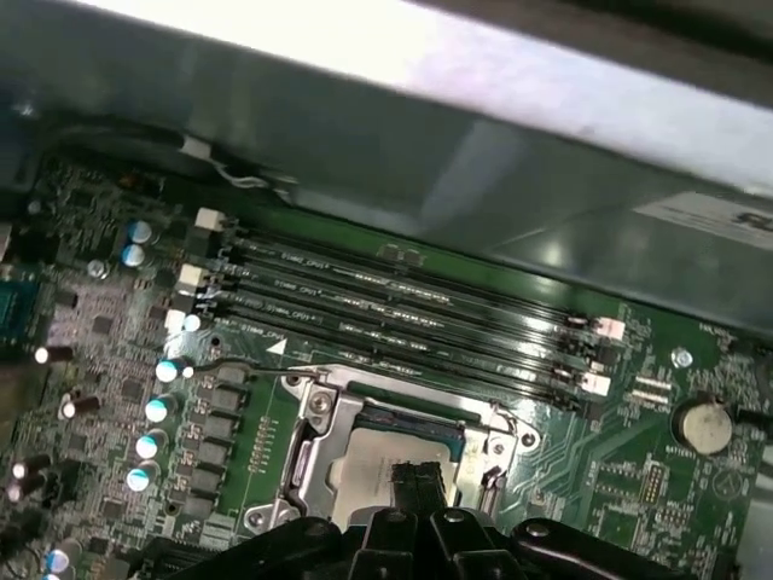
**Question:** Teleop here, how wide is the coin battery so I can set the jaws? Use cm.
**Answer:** around 2.2 centimetres

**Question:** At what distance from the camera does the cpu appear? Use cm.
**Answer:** around 17.6 centimetres

